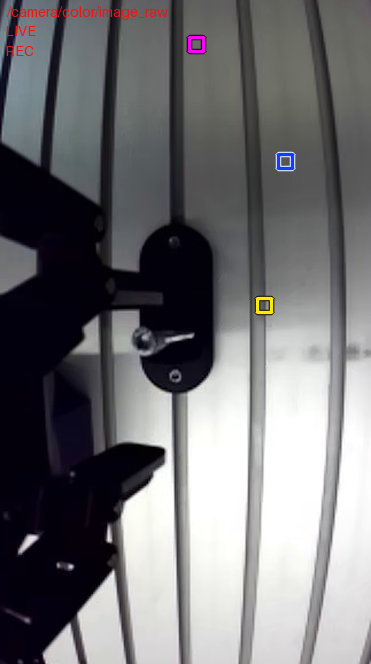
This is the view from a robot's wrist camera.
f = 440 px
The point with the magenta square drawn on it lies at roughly 26.2 centimeters from the camera.
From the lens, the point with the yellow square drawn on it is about 26.7 centimeters away.
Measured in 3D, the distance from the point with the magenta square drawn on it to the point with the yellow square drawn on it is 19.0 centimeters.
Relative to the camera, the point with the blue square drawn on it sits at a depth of 25.7 centimeters.
